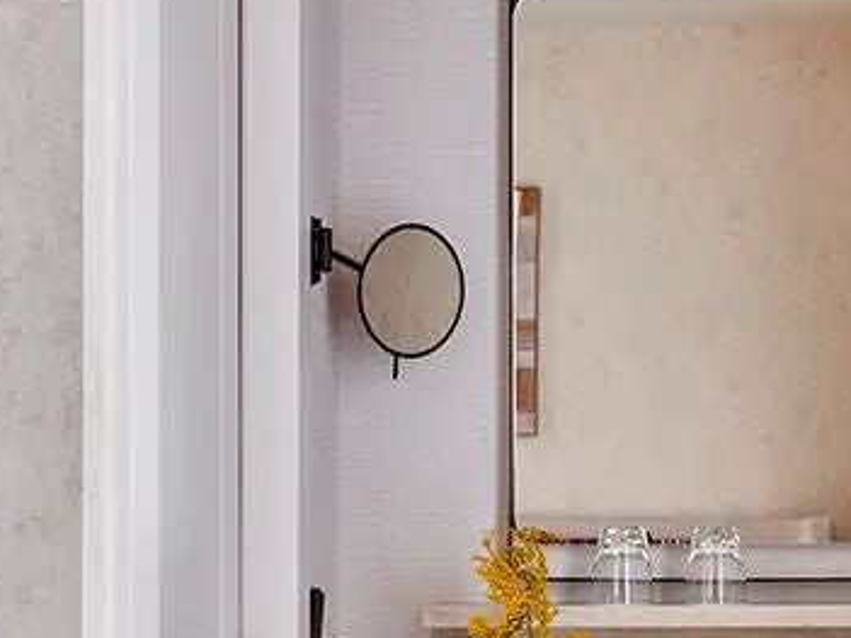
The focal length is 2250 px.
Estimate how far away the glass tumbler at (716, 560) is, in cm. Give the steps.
Edges: (717, 526), (717, 602)
Physical size: about 10.6 cm
Apparent size = 602 - 526 = 76 px
Distance from the camera = focal length * physical size / apparent size = 2250 * 10.6 / 76 = 313.8 cm
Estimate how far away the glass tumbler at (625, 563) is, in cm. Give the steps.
Edges: (624, 525), (624, 604)
Physical size: about 10.9 cm
Apparent size = 604 - 525 = 79 px
Distance from the camera = focal length * physical size / apparent size = 2250 * 10.9 / 79 = 310.4 cm
